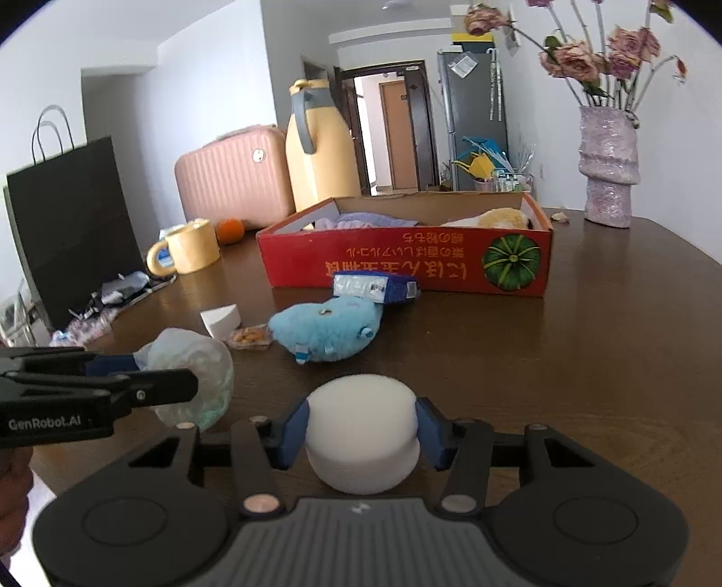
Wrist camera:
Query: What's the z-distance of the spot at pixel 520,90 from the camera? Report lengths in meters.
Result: 1.73 m
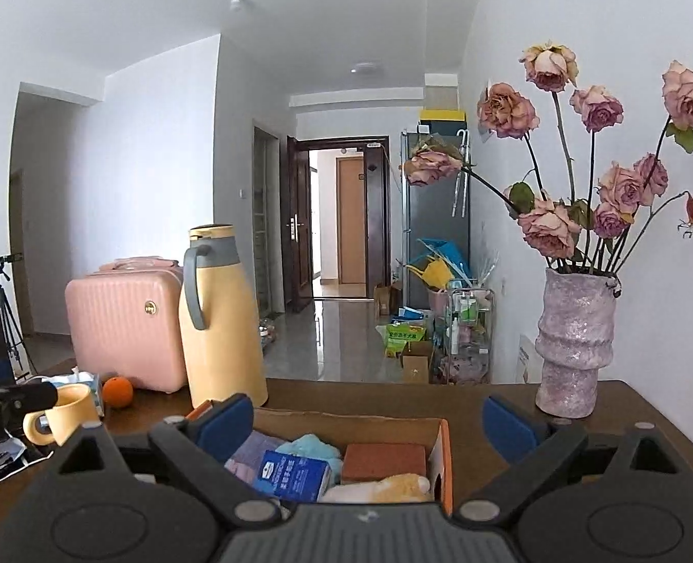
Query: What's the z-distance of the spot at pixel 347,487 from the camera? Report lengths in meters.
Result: 0.35 m
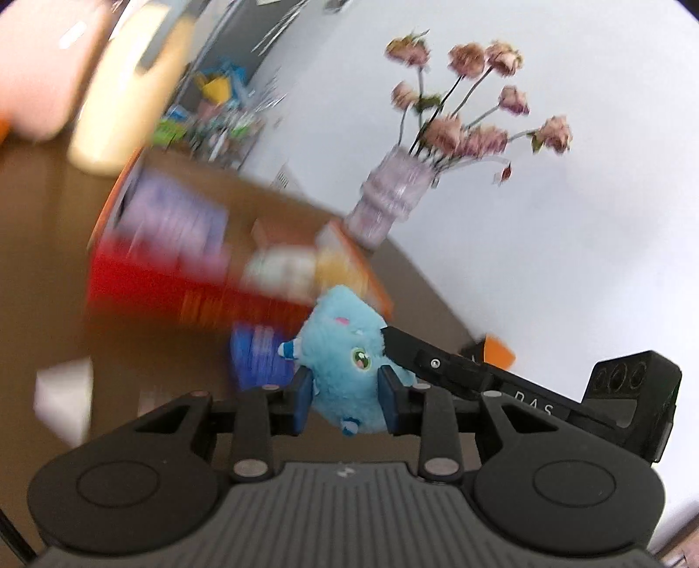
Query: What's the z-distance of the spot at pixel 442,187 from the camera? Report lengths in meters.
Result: 0.89 m
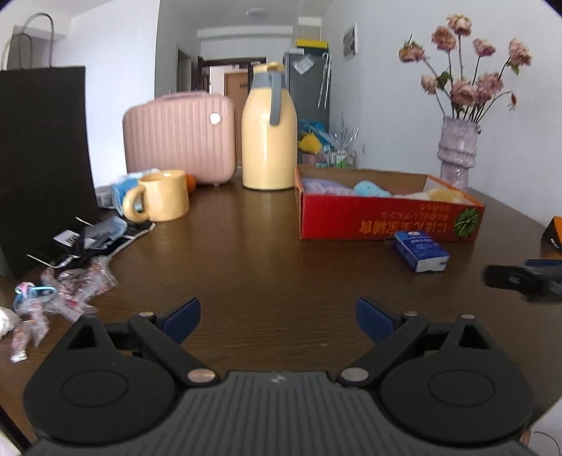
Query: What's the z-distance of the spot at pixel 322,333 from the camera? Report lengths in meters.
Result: 0.22 m
